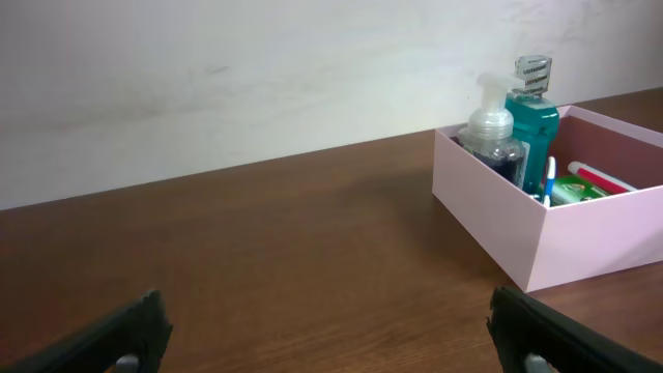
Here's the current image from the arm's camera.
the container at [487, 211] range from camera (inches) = 13.2
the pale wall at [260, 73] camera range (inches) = 22.3
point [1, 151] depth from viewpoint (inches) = 20.9
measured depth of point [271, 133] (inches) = 24.0
